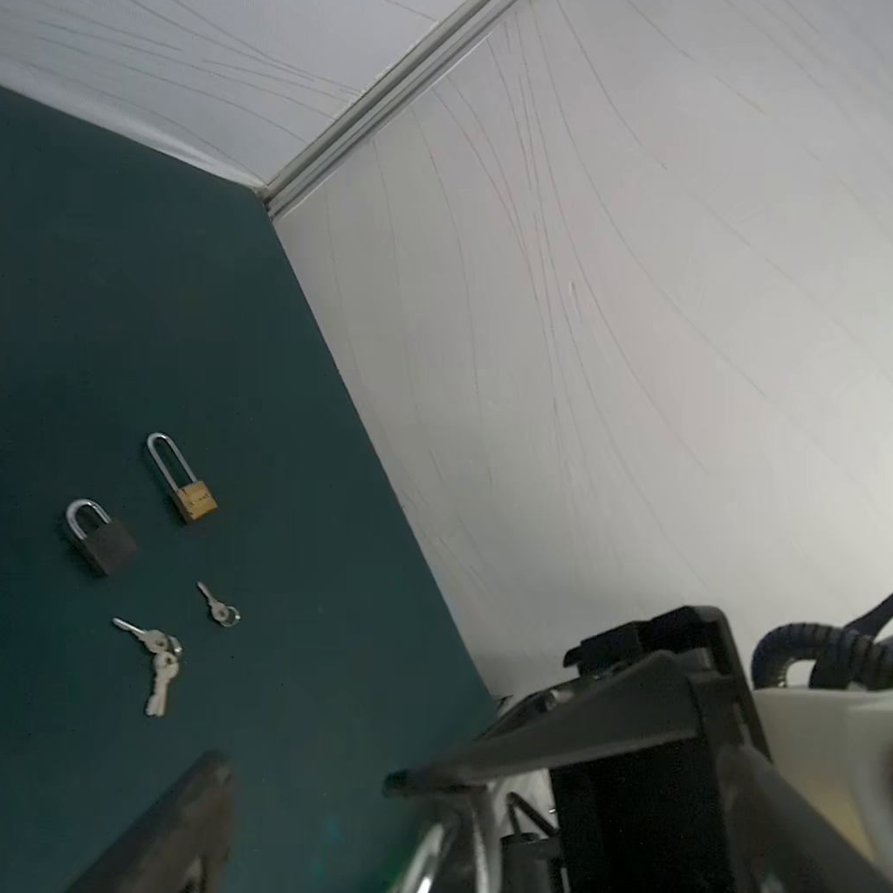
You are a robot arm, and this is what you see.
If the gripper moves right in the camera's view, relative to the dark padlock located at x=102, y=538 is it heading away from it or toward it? Away from it.
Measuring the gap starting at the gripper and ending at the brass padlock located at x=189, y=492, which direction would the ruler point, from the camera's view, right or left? Left.
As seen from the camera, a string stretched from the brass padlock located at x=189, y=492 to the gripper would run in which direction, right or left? Right.
